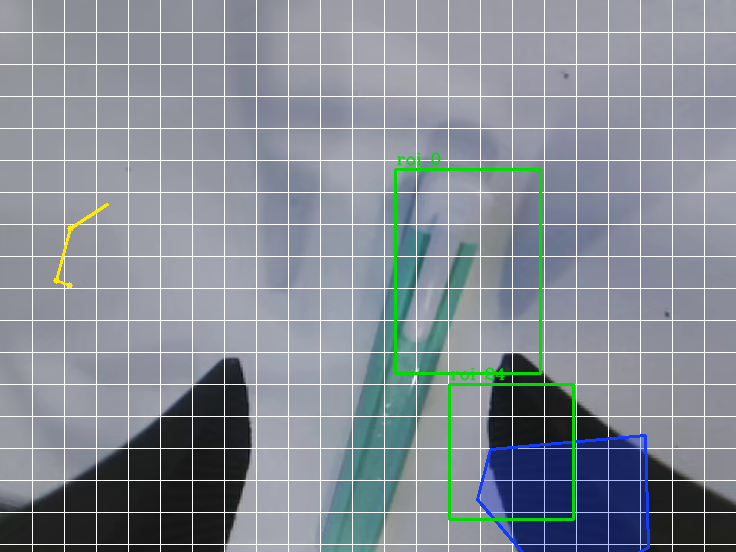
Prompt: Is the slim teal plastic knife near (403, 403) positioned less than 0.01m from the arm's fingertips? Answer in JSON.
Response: {"answer": false}

